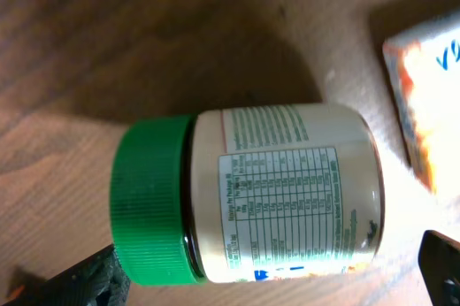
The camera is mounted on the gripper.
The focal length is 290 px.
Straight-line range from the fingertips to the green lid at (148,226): 40 millimetres.
